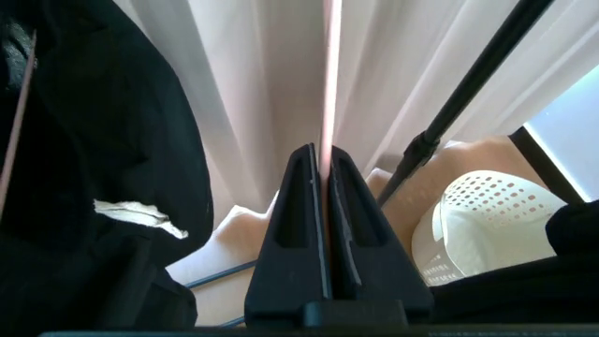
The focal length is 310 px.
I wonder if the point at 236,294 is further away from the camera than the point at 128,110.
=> yes
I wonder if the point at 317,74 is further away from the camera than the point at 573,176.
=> no
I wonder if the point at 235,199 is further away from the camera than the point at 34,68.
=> yes
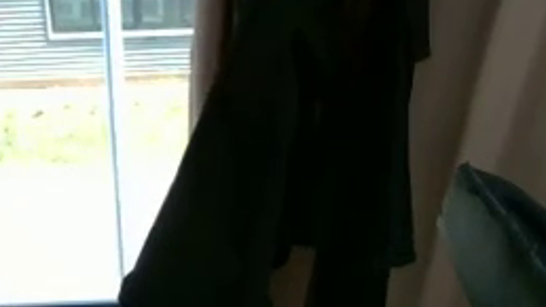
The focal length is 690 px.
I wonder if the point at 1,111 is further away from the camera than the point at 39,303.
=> no
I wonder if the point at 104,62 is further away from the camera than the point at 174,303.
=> yes
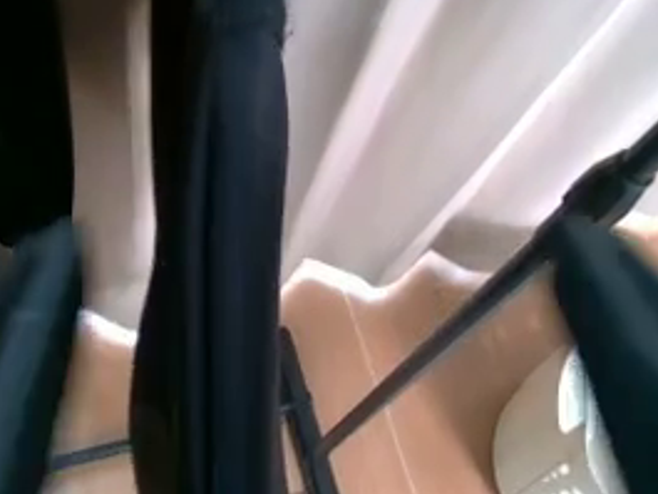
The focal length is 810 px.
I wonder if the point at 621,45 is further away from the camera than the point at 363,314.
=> no
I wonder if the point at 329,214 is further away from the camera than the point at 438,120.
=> yes
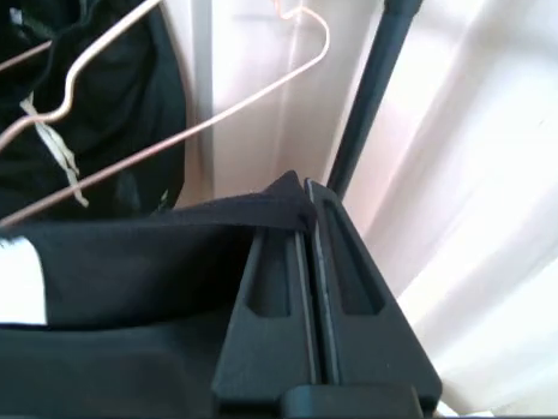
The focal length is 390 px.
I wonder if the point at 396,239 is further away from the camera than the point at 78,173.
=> yes
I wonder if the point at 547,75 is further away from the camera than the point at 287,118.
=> no
